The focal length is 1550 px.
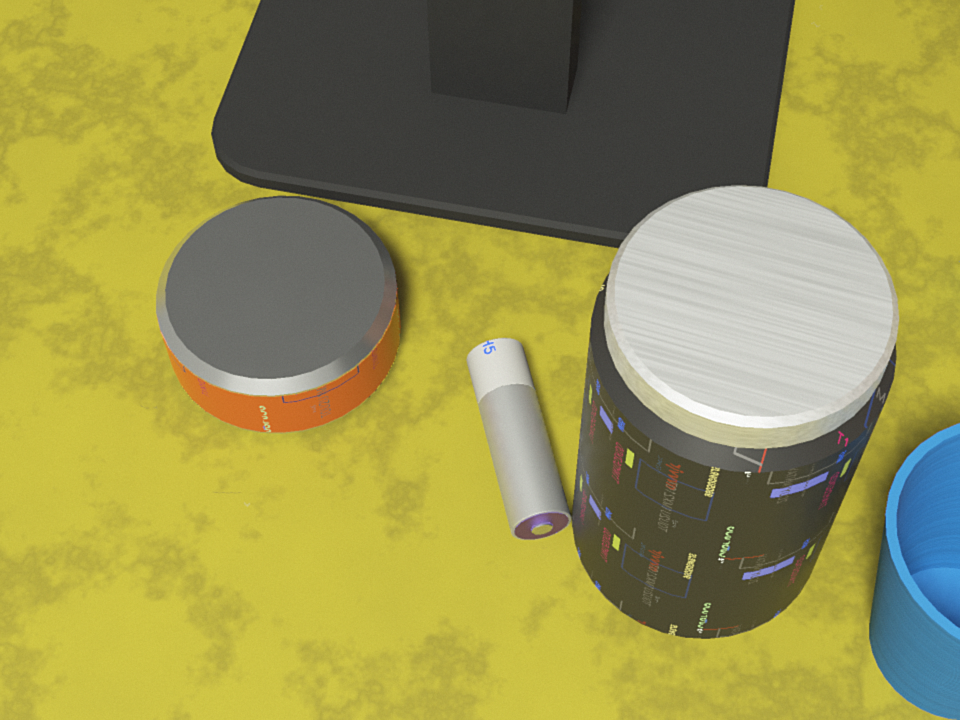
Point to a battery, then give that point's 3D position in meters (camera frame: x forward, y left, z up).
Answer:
[518, 440], at (0.528, -0.013, -0.027)

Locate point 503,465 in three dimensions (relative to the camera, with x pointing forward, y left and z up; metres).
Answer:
(0.527, -0.008, -0.036)

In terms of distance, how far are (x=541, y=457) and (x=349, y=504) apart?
0.228ft

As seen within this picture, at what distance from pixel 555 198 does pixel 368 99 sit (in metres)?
0.089

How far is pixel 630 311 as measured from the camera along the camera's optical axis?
0.408 metres

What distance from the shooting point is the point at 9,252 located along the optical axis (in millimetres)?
596

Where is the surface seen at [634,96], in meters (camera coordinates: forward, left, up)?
(0.621, -0.062, 0.105)

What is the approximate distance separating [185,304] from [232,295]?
0.054 ft

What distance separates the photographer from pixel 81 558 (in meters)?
0.529

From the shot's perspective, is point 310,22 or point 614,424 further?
point 310,22

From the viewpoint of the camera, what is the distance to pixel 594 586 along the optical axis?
1.712ft

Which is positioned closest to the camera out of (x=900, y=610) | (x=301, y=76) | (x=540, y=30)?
(x=900, y=610)

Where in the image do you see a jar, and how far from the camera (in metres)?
[727, 405], 0.393 metres

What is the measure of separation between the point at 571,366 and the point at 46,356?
19.3cm

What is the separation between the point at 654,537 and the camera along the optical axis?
0.453 m

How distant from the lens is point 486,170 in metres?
0.602

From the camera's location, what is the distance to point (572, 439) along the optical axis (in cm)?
55.1

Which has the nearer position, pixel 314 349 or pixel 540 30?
pixel 314 349

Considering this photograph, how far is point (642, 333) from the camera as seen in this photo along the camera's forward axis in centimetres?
40.4
